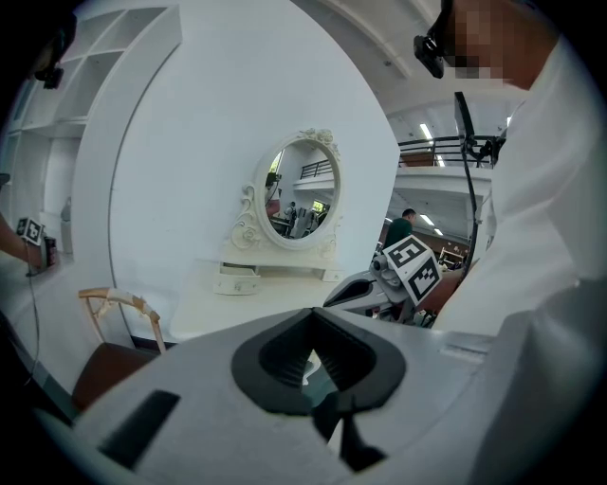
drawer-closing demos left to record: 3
What's the as-the-crow-flies distance from the surface at <215, 126> to the vanity near <256, 299> (inches)? Round it.
=> 33 inches
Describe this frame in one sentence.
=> A fisheye wrist view shows a black-fingered gripper in front of a white dressing table with an ornate mirror, with a chair and shelves to the left and a person in white close by on the right.
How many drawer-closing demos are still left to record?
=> There are 3 drawer-closing demos left to record.
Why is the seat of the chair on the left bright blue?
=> It's not blue, it's brown.
The vanity near <256, 299> vs the surface at <357, 226>, which is nearer the lens?
=> the vanity near <256, 299>
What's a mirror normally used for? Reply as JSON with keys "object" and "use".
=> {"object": "mirror", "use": "seeing your own reflection"}
